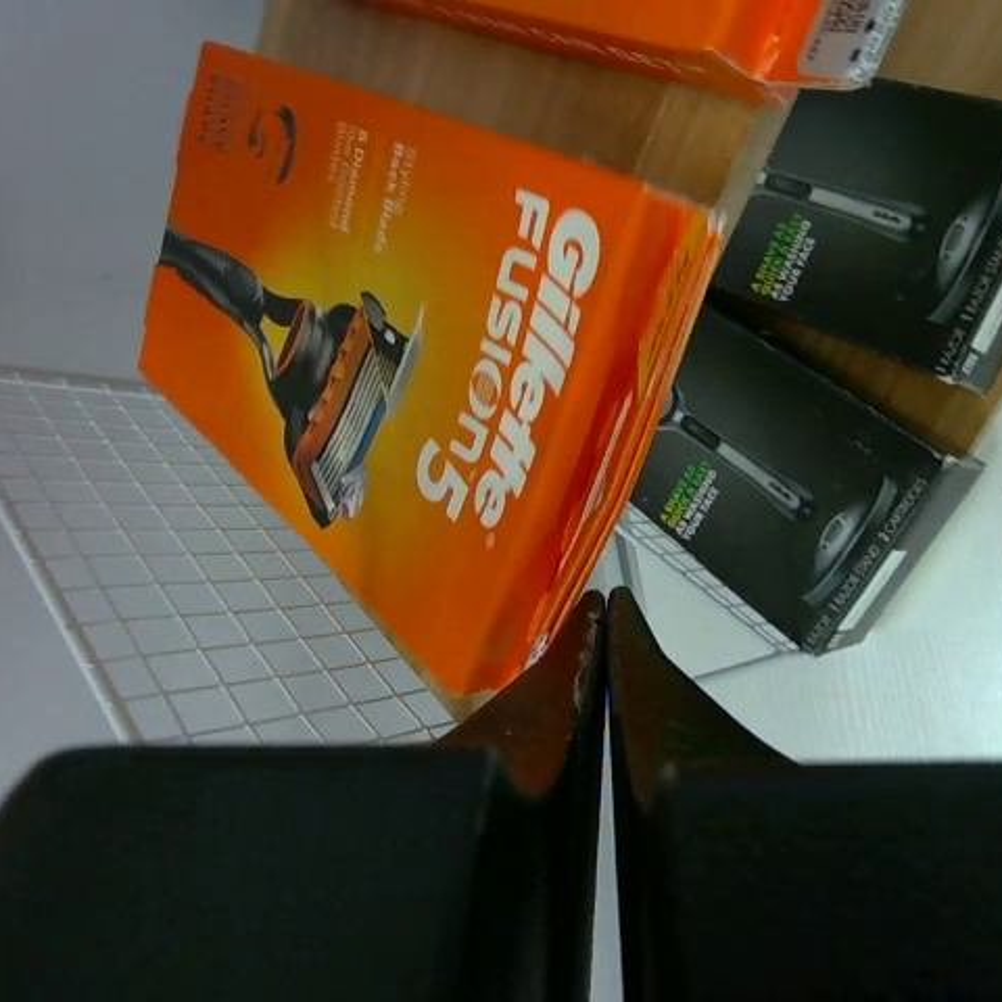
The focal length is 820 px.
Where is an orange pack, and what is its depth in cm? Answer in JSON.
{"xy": [418, 314], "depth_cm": 16.7}
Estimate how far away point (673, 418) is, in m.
0.38
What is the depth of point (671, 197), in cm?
13.3
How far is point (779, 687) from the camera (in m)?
0.42
